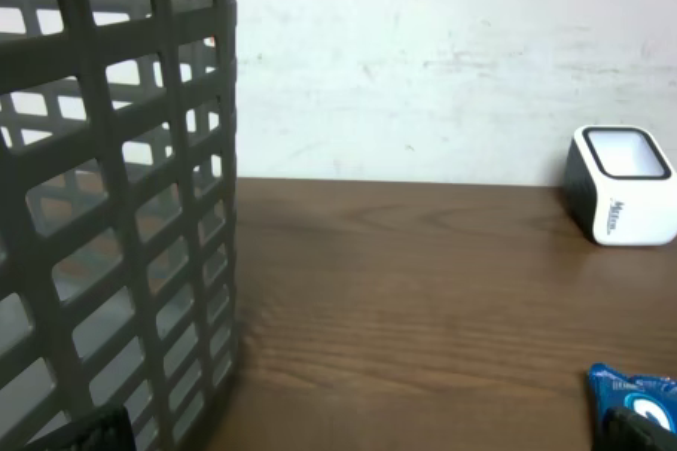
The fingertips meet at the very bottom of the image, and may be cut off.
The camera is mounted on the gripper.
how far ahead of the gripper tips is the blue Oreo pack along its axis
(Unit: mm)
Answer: 147 mm
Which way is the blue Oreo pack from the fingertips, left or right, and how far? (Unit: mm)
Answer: 179 mm right
